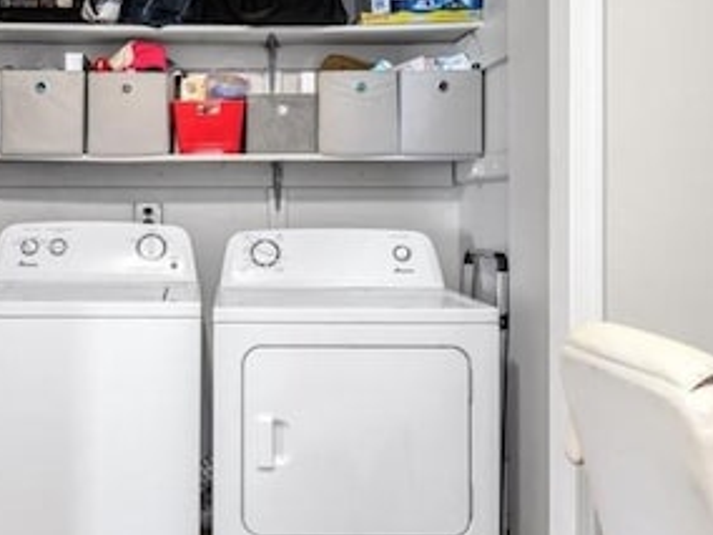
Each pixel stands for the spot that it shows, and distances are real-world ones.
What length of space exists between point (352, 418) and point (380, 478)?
0.17 meters

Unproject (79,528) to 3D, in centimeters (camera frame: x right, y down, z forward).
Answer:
(-70, 66, 215)

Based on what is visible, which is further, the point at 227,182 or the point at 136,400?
the point at 227,182

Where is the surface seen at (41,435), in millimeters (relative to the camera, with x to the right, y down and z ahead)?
(-794, 425, 2122)

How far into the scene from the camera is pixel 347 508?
2.24 meters

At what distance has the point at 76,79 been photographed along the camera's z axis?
97.1 inches

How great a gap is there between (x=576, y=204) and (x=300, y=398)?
81 cm

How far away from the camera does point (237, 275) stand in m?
2.65

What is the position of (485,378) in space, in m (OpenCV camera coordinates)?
(0.31, 0.28, 2.29)

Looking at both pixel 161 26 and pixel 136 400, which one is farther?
pixel 161 26

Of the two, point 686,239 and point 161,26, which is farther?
point 161,26

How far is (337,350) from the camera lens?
222 centimetres

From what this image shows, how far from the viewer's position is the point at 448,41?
291 centimetres

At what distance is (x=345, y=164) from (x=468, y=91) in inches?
19.9

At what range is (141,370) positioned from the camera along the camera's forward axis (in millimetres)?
2160

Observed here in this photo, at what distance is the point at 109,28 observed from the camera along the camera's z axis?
99.4 inches

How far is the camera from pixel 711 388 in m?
1.16

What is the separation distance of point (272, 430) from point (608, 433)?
1.03 meters

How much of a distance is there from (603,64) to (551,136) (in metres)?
0.19

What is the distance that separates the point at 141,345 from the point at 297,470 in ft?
1.65

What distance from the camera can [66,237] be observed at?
2581 mm
